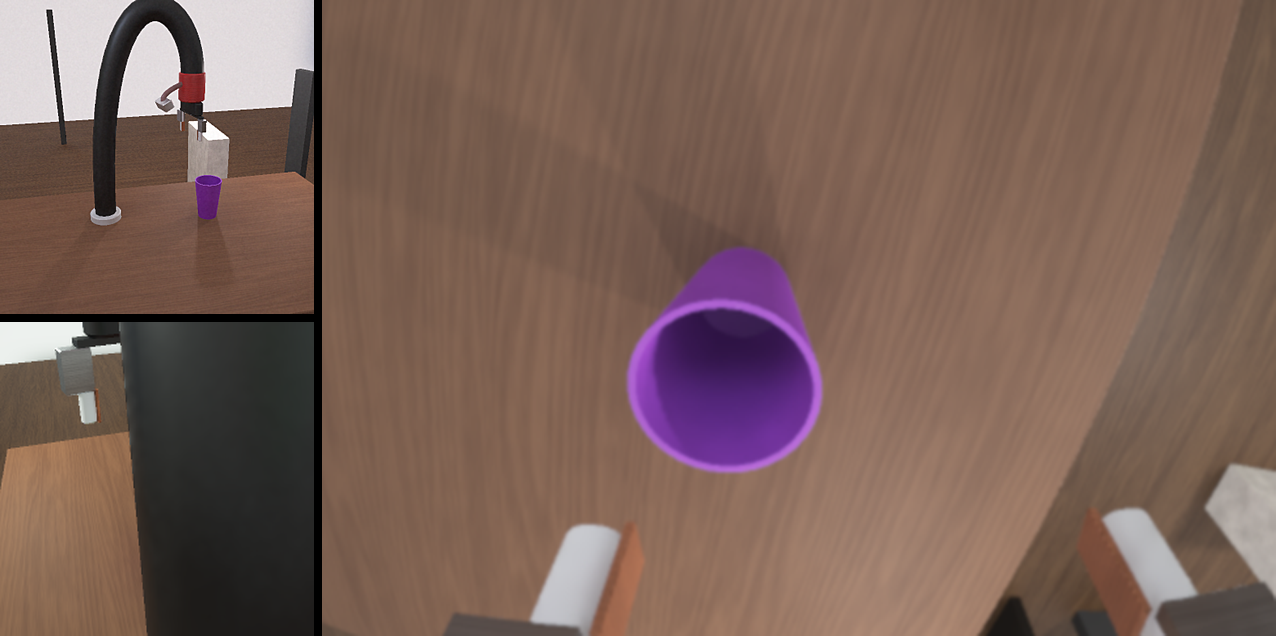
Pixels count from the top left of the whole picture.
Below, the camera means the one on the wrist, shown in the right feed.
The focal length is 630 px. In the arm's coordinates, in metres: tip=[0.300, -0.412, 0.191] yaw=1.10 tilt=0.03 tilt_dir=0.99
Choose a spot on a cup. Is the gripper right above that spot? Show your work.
Cup: at (728, 367)
Spot straight below the gripper: (814, 226)
Error right in the image ≈ -0.047 m
Error up in the image ≈ -0.063 m
Image right, in the arm's axes = (cos(yaw), sin(yaw)) = (cos(1.10), sin(1.10)) = (0.454, 0.891)
Image up, in the arm's axes = (-sin(yaw), cos(yaw)) = (-0.891, 0.454)
Move = error right * image right + error up * image up = -0.047 * (0.454, 0.891) + (-0.063) * (-0.891, 0.454) = (0.035, -0.070) m
Target = tip + move = (0.300, -0.412) + (0.035, -0.070) = (0.335, -0.482) m
Length of the move = sqrt(0.035^2 + (-0.070)^2) = 0.078 m
Lined up (within 0.02 m)? 0.078 >= 0.02, so no
